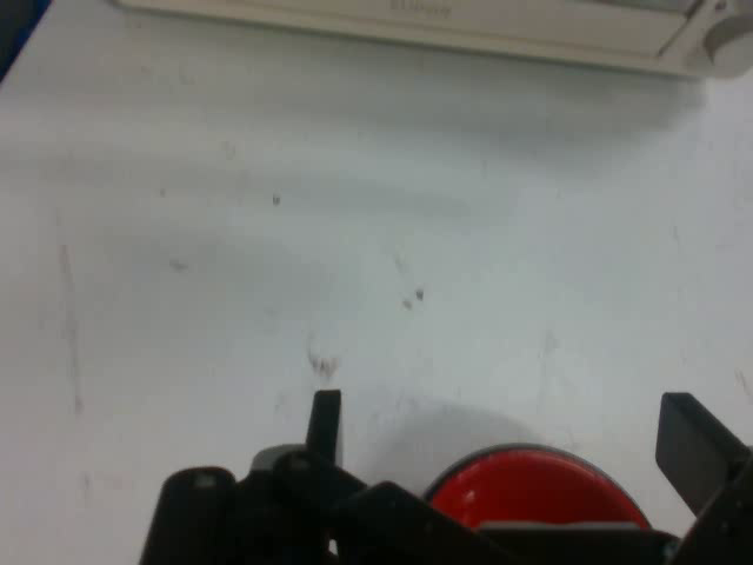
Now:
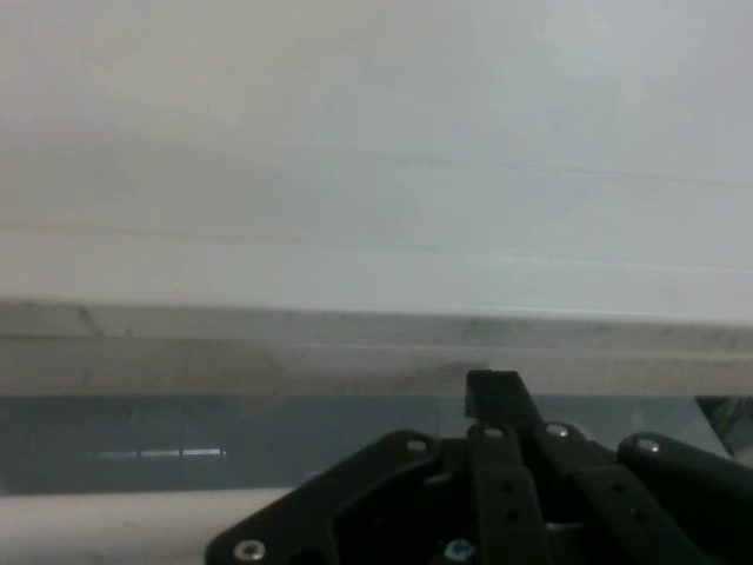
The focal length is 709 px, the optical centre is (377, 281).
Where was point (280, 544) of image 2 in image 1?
on the gripper
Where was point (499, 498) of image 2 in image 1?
on the gripper
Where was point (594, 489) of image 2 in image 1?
on the gripper
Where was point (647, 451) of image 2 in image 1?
out of view
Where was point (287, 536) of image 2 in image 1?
on the gripper
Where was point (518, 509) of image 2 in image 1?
on the gripper
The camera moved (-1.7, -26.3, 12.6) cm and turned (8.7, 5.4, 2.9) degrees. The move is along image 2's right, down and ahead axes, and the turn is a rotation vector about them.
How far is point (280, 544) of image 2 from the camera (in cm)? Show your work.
Same point in image 1: it moves with the camera, so can't triangulate
Depth ~ 10.2 cm
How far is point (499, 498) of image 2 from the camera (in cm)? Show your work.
Same point in image 1: it moves with the camera, so can't triangulate
Depth ~ 10.8 cm
